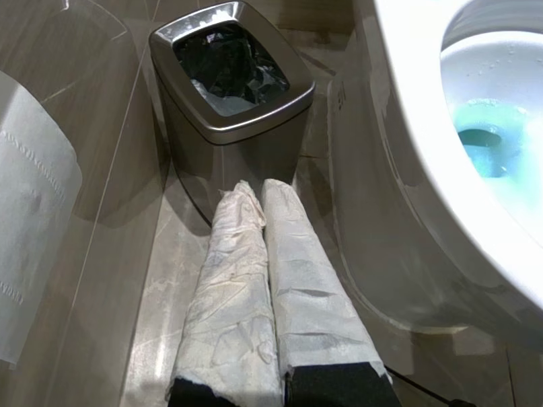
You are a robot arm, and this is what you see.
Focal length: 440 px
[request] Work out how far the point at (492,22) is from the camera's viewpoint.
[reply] Approximately 554 mm
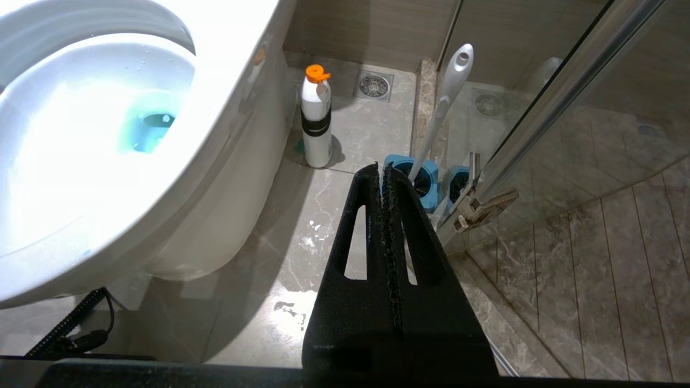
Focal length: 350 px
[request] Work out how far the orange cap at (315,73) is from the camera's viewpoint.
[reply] Approximately 602 mm
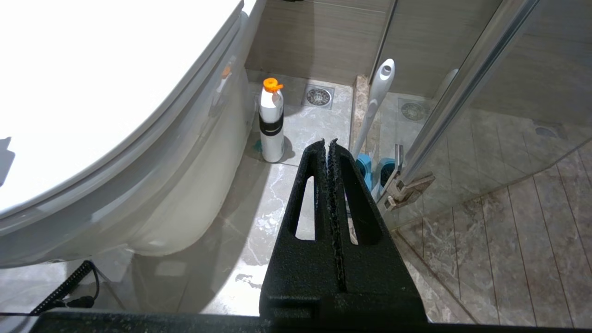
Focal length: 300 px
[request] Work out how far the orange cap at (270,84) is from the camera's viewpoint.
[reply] Approximately 640 mm
